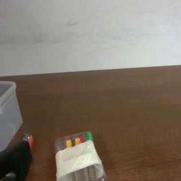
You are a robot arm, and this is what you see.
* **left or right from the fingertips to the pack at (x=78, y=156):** left
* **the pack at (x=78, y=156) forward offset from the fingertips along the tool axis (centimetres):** 11.2
